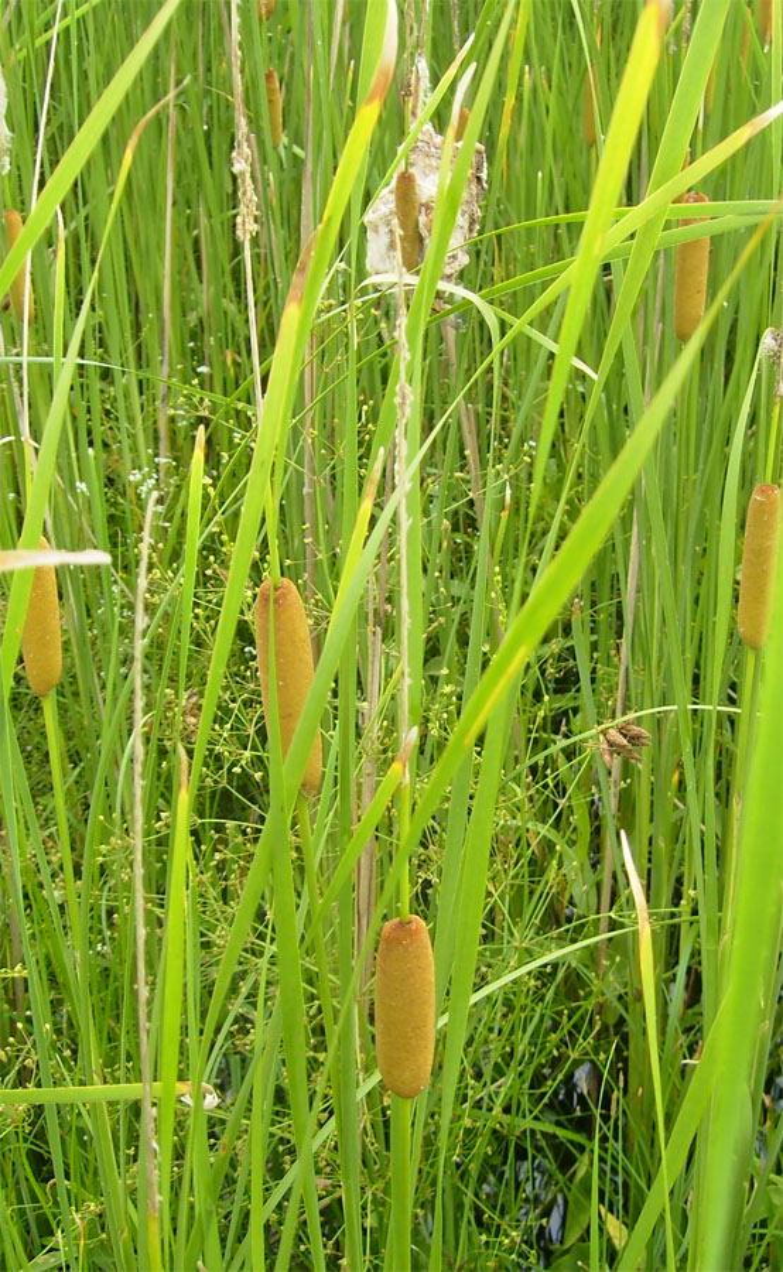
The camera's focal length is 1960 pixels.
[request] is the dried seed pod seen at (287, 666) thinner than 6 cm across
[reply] Yes
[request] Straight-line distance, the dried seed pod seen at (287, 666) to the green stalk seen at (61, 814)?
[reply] 28.0 cm
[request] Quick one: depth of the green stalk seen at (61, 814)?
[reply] 111.5 cm
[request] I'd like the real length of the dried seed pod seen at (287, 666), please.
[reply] 9.8 cm
